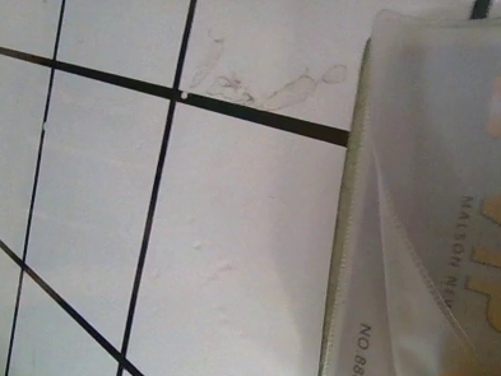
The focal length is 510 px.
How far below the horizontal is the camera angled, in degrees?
44 deg
